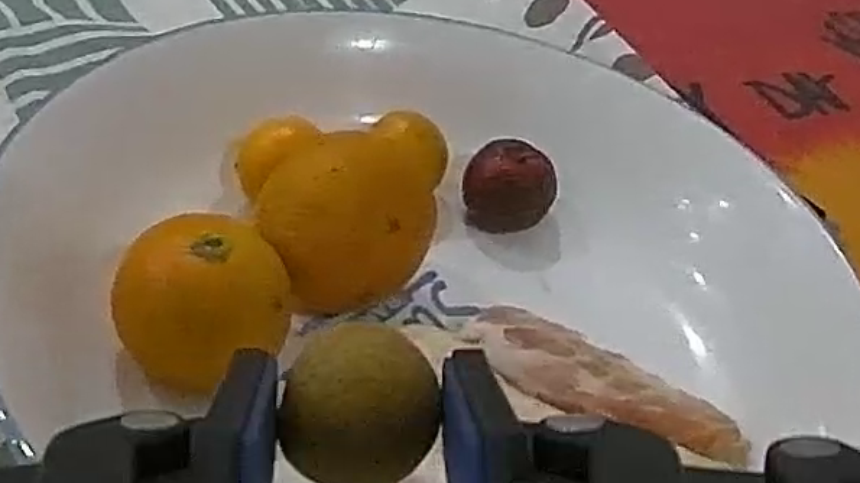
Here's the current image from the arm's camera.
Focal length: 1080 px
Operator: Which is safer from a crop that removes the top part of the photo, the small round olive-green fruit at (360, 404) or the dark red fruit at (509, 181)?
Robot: The small round olive-green fruit.
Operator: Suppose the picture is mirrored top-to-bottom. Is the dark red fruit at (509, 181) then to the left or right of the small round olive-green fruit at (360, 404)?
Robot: Right.
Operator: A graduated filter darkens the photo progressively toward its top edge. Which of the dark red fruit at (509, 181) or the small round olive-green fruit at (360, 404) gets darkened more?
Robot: The dark red fruit.
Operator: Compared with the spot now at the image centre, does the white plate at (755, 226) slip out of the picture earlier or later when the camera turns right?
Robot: Later.
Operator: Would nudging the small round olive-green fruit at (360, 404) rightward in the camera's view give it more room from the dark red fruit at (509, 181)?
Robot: No.
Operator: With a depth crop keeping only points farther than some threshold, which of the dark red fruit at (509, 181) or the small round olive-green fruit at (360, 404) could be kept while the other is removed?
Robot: The dark red fruit.
